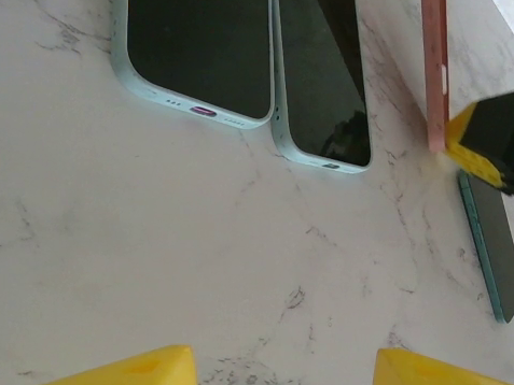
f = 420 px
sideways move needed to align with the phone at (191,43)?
40 mm to the left.

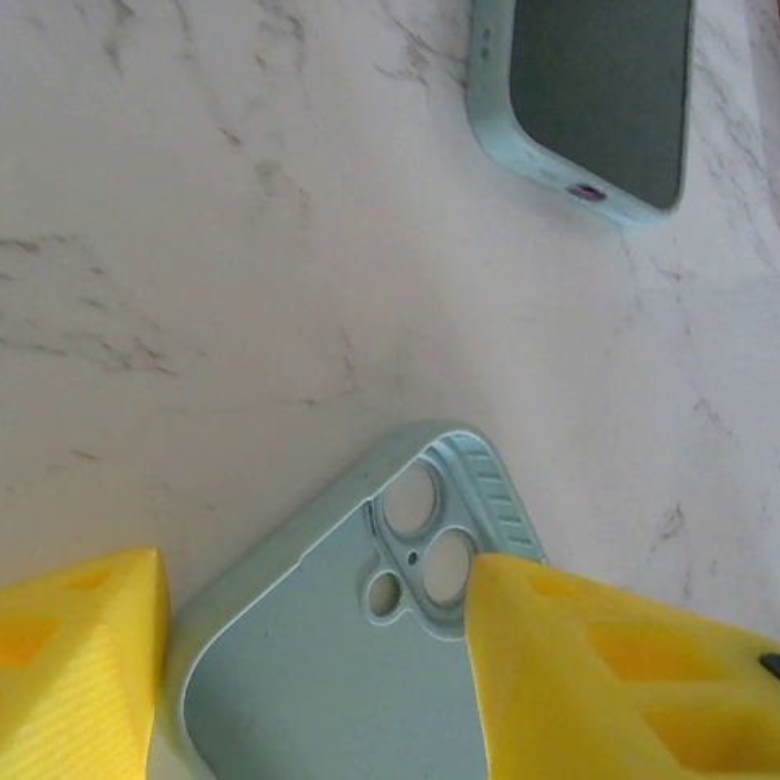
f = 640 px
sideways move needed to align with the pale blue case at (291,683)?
5 mm to the left.

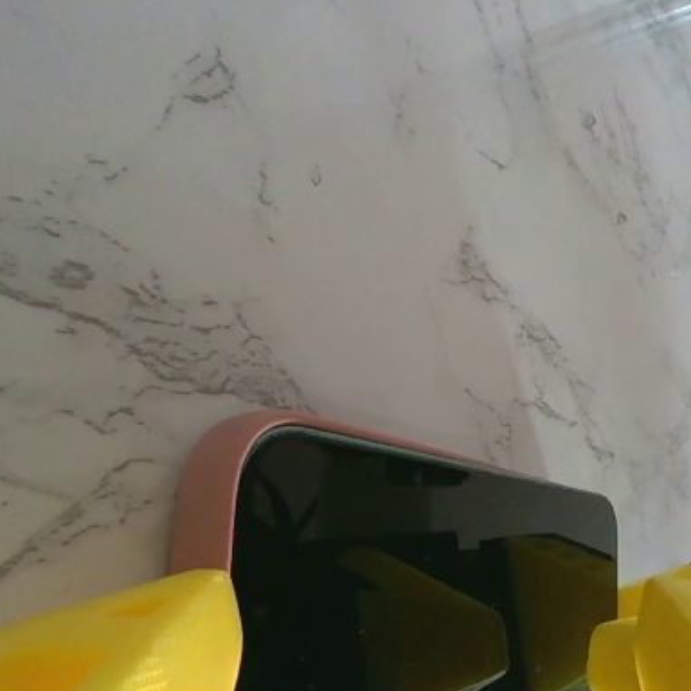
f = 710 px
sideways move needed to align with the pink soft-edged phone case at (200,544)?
34 mm to the left.

